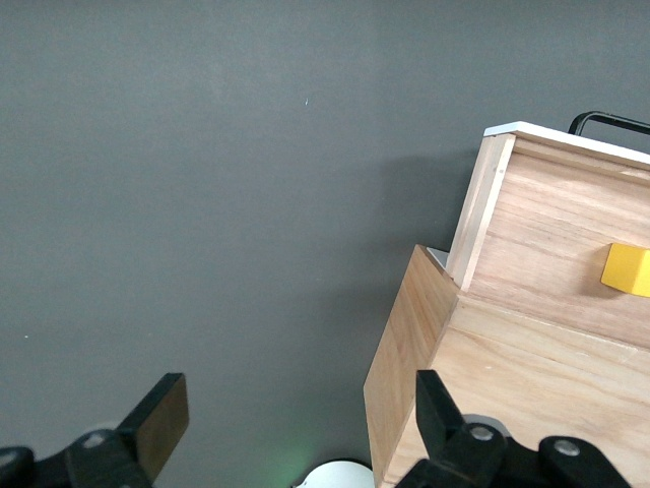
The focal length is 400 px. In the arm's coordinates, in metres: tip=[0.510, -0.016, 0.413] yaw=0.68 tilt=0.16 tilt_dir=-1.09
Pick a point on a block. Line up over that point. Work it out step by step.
Block: pixel (626, 269)
Where the gripper would land: (329, 221)
Offset right in the picture ≈ 0.324 m
Offset up in the picture ≈ -0.030 m
Picture right, in the arm's axes = (cos(yaw), sin(yaw)) = (cos(0.68), sin(0.68)) = (0.778, 0.629)
Picture up, in the arm's axes = (-sin(yaw), cos(yaw)) = (-0.629, 0.778)
Move = offset right · picture right + offset up · picture up = 0.324 · (0.778, 0.629) + (-0.030) · (-0.629, 0.778) = (0.271, 0.180) m
Goal = tip + move = (0.510, -0.016) + (0.271, 0.180) = (0.781, 0.164) m
Length of the move = √(0.271² + 0.180²) = 0.325 m
Already lined up (within 0.02 m)? 0.325 ≥ 0.02, so no
